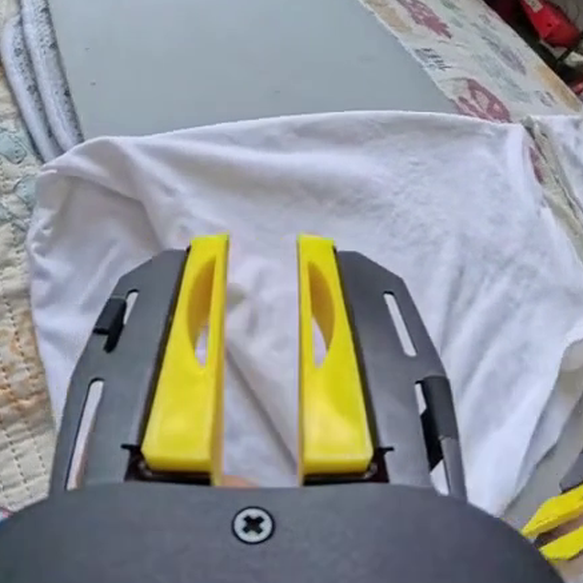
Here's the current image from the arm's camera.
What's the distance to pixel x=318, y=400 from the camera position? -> Somewhere near 7.6 cm.
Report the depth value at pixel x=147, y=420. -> The camera is 7.0 cm from pixel x=147, y=420.
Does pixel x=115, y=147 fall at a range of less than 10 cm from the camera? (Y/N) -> N
